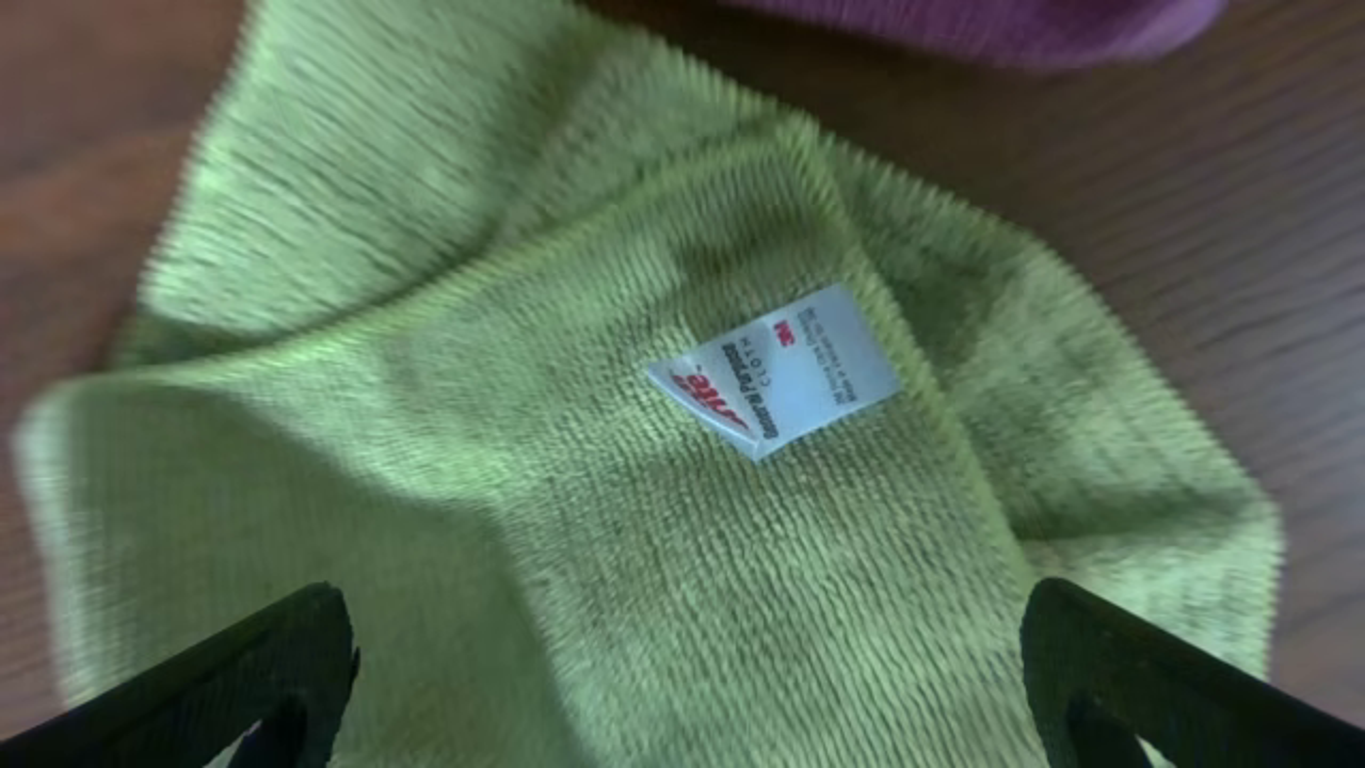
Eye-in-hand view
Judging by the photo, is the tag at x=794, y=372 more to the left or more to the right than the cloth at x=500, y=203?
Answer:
right
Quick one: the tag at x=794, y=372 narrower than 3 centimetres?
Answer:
yep
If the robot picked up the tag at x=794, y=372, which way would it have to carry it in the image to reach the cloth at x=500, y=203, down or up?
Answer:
up
